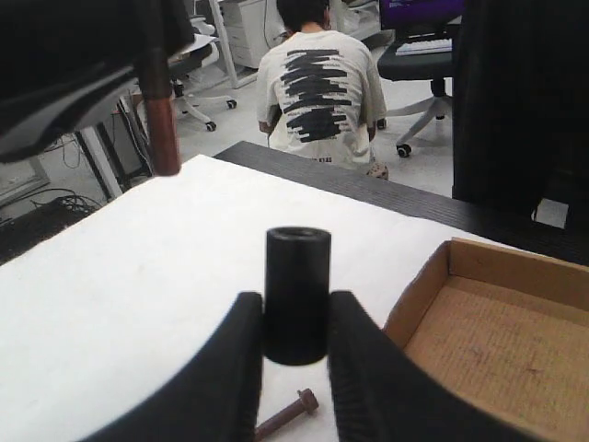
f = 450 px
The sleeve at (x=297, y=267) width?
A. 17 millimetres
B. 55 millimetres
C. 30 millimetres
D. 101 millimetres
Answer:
A
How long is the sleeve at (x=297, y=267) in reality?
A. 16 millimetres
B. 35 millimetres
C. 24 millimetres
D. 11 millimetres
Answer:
B
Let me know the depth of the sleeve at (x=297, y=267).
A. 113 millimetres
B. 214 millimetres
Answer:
A
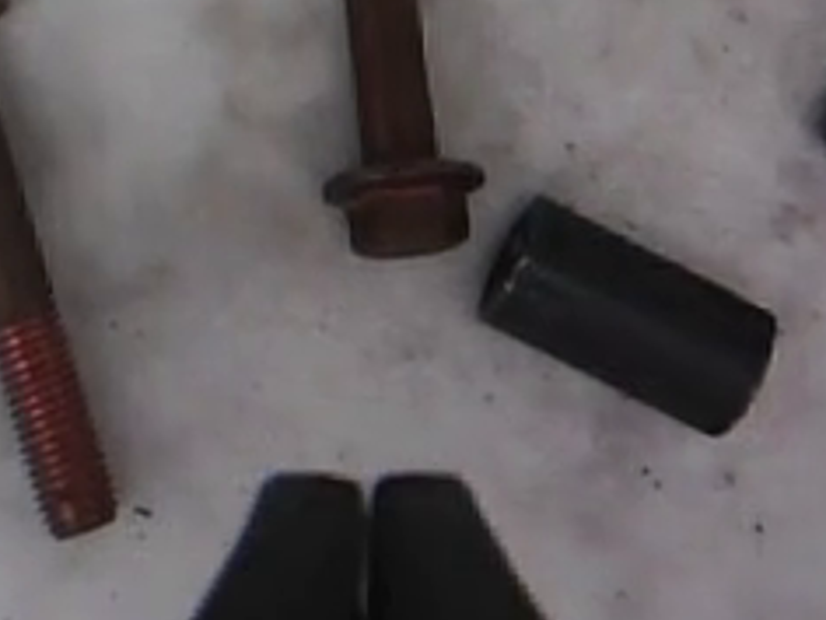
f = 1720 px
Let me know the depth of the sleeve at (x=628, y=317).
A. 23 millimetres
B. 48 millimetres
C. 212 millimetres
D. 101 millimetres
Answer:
C
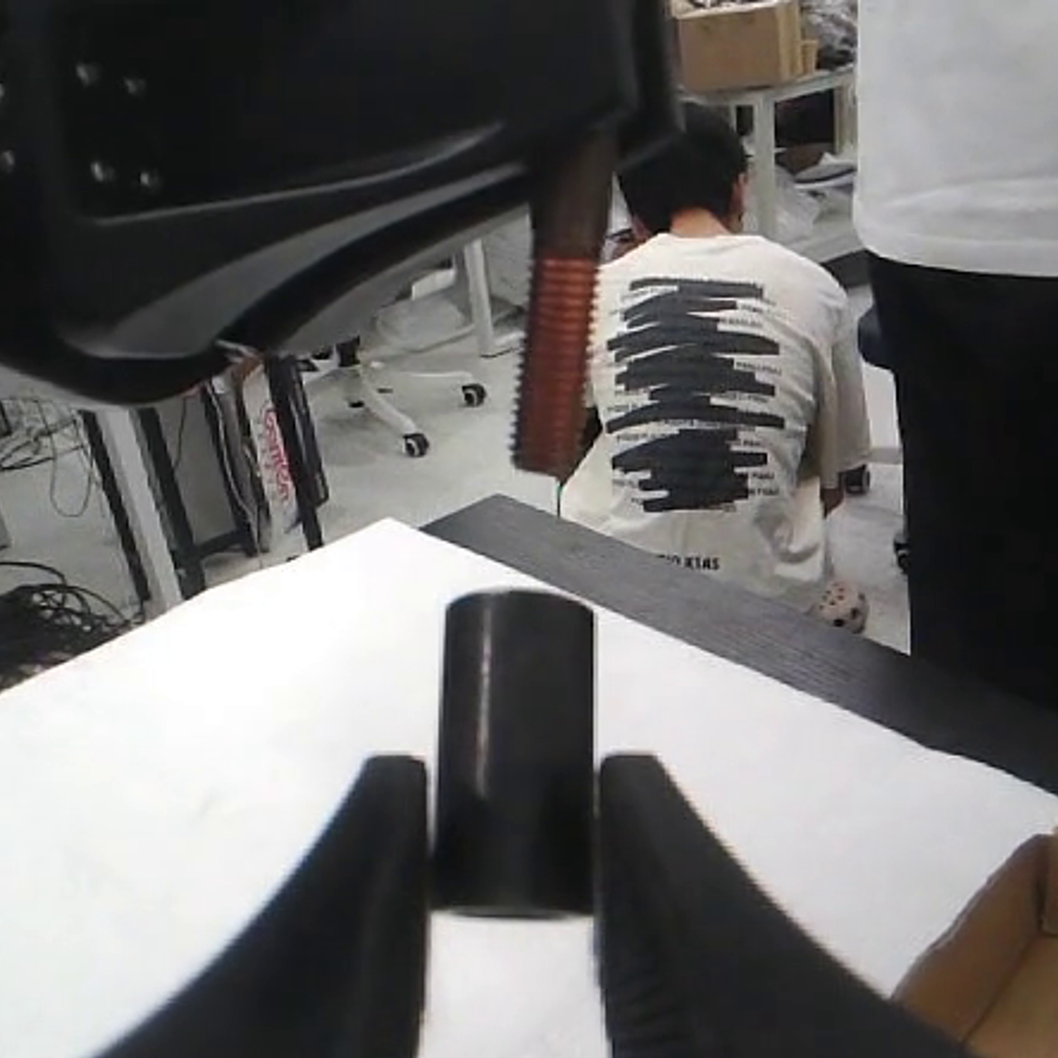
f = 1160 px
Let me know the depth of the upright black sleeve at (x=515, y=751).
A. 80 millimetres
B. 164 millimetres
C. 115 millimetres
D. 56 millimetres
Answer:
C
